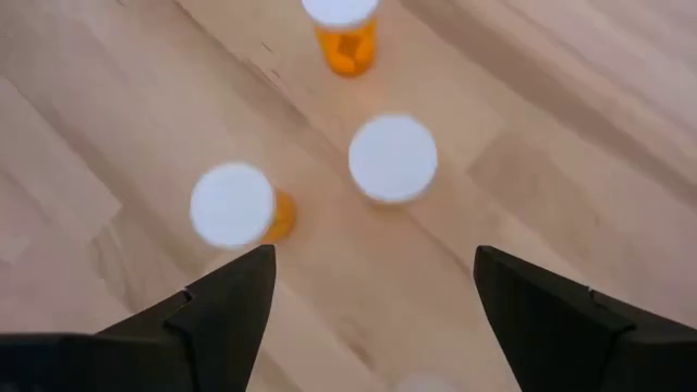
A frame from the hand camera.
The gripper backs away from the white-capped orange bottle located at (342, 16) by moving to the right.
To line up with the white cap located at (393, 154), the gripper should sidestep right.
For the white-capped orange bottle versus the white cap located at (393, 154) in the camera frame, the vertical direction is up.
